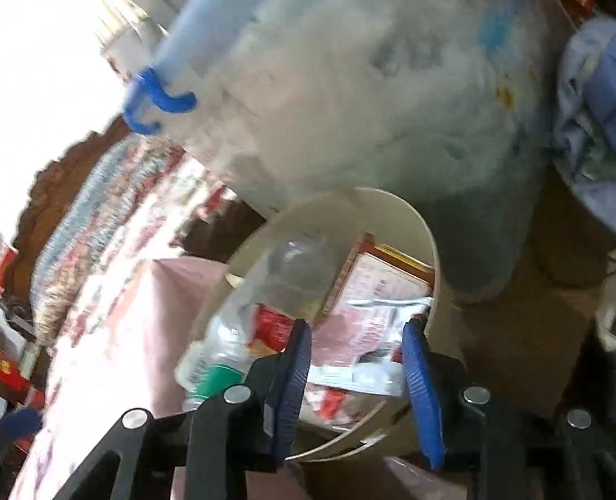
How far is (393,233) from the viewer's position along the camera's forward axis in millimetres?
237

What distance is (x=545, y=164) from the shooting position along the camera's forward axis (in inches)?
13.88

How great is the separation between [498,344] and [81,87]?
2.72 metres

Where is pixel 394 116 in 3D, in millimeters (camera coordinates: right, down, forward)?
(52, -84, 200)

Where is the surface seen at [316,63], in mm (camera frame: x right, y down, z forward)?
(2, -107, 179)

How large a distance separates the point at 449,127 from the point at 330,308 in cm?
14.7

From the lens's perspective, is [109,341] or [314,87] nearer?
[314,87]

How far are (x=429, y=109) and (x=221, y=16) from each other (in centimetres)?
13.8

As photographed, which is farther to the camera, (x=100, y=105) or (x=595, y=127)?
(x=100, y=105)

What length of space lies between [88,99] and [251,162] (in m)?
2.42

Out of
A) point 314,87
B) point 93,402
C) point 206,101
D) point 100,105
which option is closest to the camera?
point 314,87

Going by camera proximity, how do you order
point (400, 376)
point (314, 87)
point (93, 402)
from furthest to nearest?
point (93, 402)
point (314, 87)
point (400, 376)

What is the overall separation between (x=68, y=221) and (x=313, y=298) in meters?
2.16

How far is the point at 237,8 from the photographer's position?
0.479 ft

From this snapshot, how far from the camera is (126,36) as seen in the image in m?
0.33

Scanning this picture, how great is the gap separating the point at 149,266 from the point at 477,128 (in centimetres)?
46.0

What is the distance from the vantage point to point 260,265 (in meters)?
0.27

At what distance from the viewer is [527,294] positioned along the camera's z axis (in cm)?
32.3

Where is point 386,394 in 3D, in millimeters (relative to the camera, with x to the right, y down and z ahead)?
(36, 69, 151)

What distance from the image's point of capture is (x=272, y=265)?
269mm

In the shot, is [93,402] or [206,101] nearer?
[206,101]

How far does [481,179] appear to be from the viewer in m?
0.25

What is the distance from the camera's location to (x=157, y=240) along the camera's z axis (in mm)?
808
